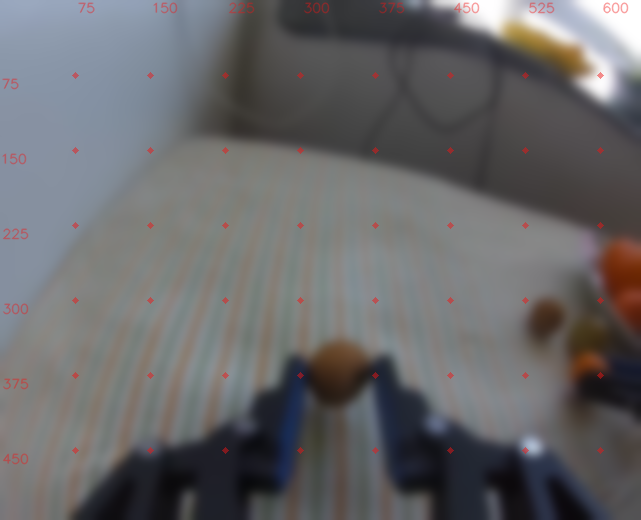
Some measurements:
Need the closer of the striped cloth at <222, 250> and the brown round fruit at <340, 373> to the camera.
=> the brown round fruit
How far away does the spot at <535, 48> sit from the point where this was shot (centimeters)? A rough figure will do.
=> 36 centimeters
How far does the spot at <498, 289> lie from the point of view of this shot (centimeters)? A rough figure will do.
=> 20 centimeters
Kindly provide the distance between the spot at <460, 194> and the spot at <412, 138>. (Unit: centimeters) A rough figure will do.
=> 21 centimeters
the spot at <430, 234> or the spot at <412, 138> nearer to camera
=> the spot at <430, 234>
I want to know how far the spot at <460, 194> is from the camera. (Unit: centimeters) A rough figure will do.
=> 30 centimeters
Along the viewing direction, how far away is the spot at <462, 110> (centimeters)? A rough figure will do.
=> 42 centimeters
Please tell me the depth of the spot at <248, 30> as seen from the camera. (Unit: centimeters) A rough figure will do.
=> 38 centimeters
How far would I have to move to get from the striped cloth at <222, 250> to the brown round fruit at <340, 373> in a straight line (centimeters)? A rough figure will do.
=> 12 centimeters
